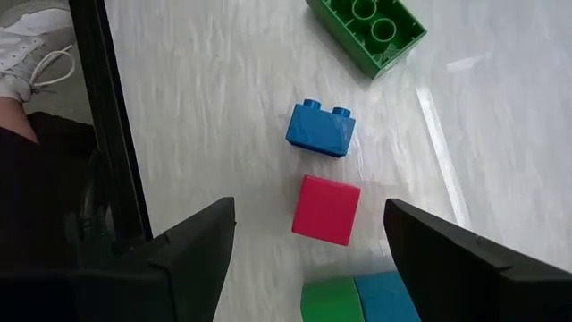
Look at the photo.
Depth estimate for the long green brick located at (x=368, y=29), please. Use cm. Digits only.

15.8

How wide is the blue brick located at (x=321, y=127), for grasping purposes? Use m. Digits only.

0.021

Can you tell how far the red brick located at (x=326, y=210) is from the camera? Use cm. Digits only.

14.5

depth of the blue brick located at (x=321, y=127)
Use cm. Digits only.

14.3

